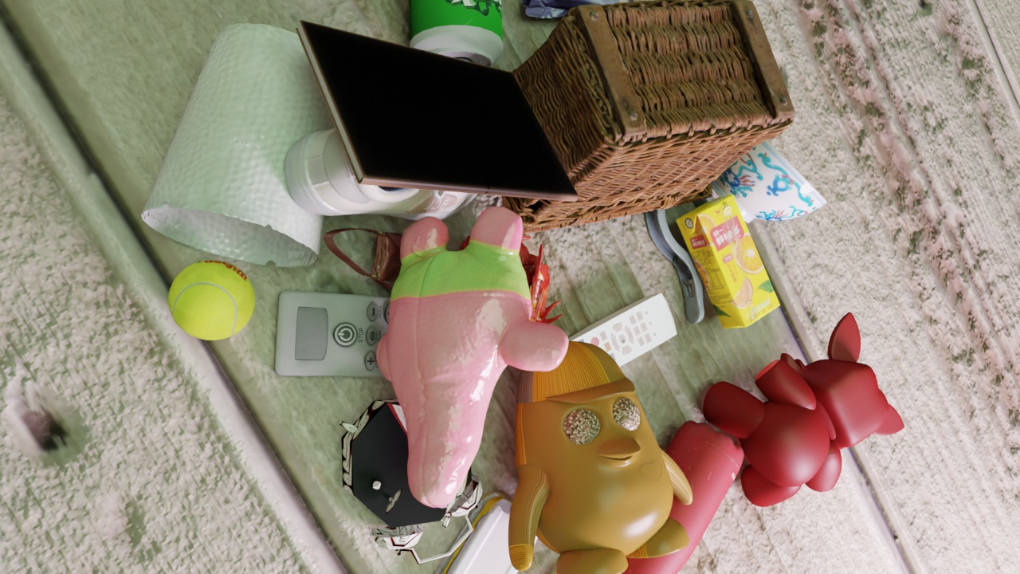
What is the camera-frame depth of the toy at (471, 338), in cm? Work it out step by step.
Opposite edges: (437, 218), (437, 507)
Real size across the line of sight: about 23.2 cm
Size in the image = 507 - 218 = 289 px
Focal length: about 730 px
Depth = focal length * real size / size in the image = 730 * 23.2 / 289 = 58.6 cm
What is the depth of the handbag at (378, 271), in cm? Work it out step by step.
Opposite edges: (323, 234), (396, 278)
Real size across the line of sight: about 7.4 cm
Size in the image = sqrt((396 - 323)^2 + (278 - 234)^2) = 85 px
Depth = focal length * real size / size in the image = 730 * 7.4 / 85 = 63.6 cm
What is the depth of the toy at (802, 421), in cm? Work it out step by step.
Opposite edges: (741, 487), (894, 407)
Real size across the line of sight: about 19.0 cm
Size in the image = sqrt((894 - 741)^2 + (487 - 407)^2) = 173 px
Depth = focal length * real size / size in the image = 730 * 19.0 / 173 = 80.2 cm
